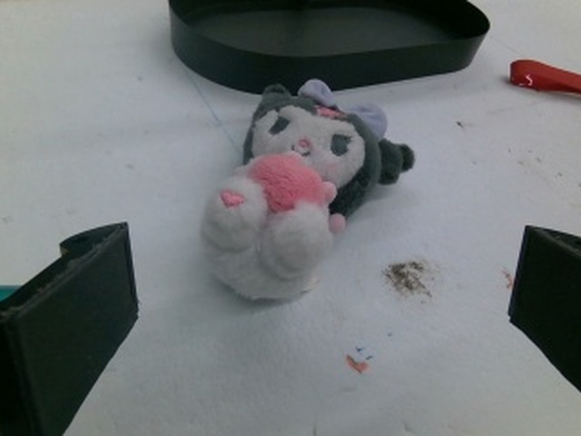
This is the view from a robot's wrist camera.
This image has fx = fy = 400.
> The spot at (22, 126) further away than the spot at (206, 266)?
Yes.
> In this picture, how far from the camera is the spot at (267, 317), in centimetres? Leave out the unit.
16.7
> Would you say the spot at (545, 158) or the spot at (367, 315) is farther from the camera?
spot at (545, 158)
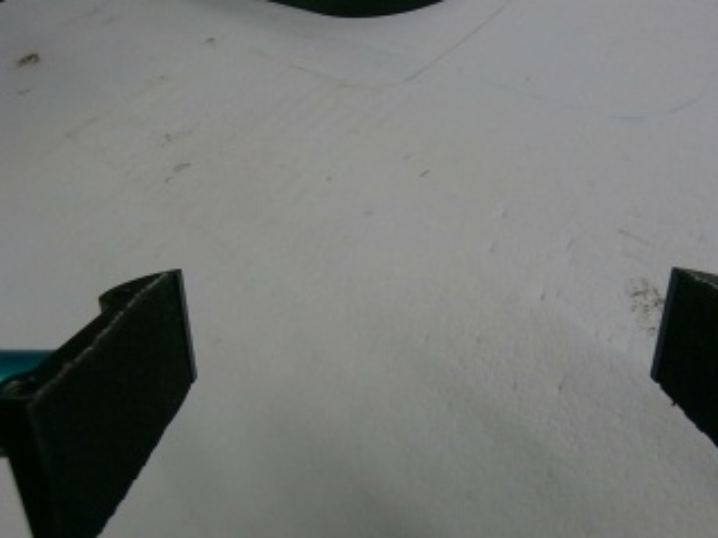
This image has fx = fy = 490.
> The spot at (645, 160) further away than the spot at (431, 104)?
No.
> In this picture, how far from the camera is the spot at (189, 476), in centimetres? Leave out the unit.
15.0
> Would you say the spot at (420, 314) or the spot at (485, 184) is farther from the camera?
spot at (485, 184)
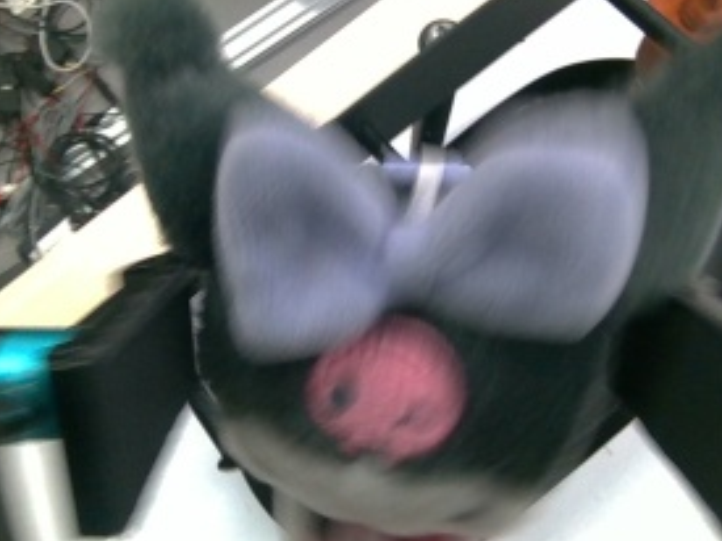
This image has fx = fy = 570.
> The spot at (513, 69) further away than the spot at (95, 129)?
No.
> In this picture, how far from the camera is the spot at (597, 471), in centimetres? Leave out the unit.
28.1
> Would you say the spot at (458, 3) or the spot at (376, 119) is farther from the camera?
spot at (458, 3)
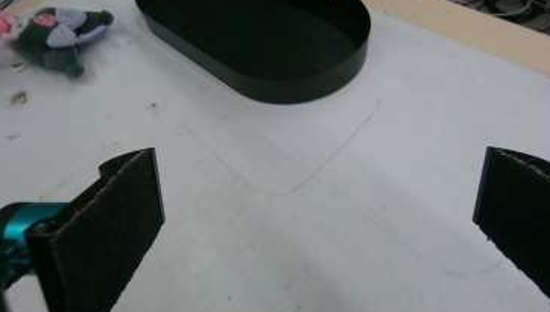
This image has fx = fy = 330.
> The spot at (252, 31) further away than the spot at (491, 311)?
Yes.
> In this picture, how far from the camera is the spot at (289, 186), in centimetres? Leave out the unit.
24.9
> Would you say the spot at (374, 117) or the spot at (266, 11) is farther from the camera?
spot at (266, 11)
